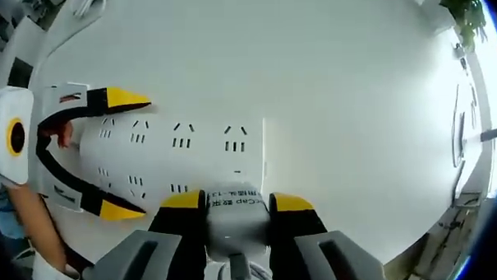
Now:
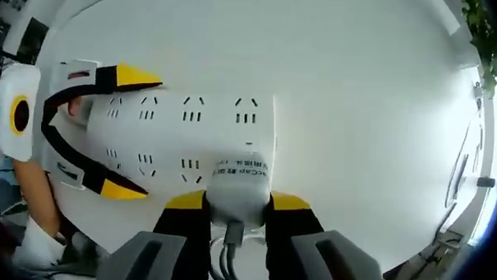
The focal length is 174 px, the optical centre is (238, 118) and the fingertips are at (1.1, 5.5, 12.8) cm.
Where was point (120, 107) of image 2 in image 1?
[112, 128]
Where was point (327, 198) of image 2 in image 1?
[327, 196]
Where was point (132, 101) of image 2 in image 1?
[124, 123]
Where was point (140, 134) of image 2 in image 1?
[132, 156]
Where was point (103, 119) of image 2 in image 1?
[96, 141]
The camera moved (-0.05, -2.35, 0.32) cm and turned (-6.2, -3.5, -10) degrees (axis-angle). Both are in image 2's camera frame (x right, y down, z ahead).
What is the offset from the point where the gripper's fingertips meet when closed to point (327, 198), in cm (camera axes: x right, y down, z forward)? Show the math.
Same point in image 1: (327, 196)
Lens distortion: too large to triangulate
Depth ≈ 16.1 cm
Right of the camera ≈ 10.0 cm
Down from the camera ≈ 9.0 cm
Offset = (right, down, depth) − fingertips = (10.0, 9.0, 16.1) − (1.1, 5.5, 12.8) = (8.9, 3.5, 3.3) cm
Is that point where the fingertips would close? no
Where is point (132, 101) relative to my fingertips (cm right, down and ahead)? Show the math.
Same point in image 1: (124, 123)
Lens distortion: too large to triangulate
Depth ≈ 15.0 cm
Right of the camera ≈ -10.5 cm
Down from the camera ≈ -1.7 cm
Offset = (right, down, depth) − fingertips = (-10.5, -1.7, 15.0) − (1.1, 5.5, 12.8) = (-11.6, -7.2, 2.2) cm
Is that point where the fingertips would close? no
